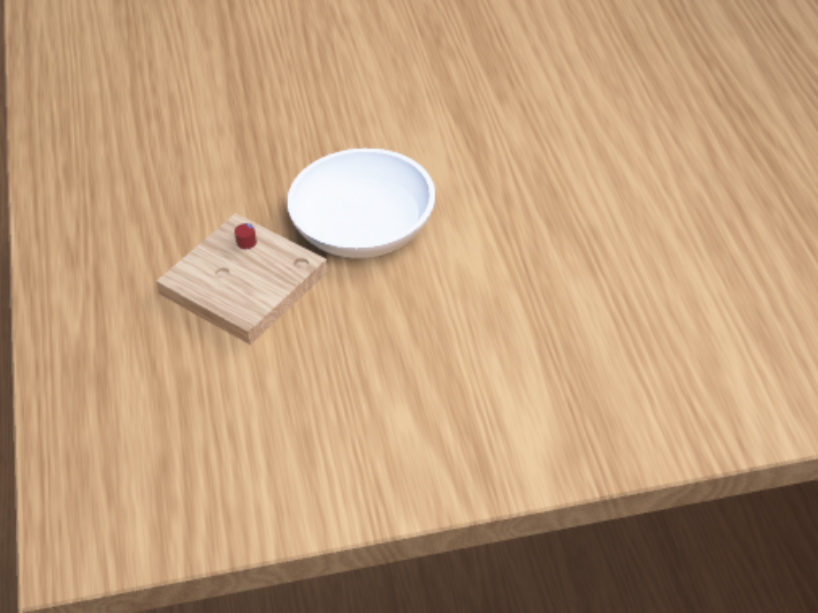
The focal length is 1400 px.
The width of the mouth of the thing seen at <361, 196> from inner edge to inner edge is 12 centimetres.
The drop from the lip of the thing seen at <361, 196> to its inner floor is 2 centimetres.
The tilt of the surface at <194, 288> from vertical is 90 deg.
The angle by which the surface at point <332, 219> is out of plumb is 90 deg.
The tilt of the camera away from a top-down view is 44 deg.
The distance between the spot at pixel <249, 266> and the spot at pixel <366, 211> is 12 centimetres.
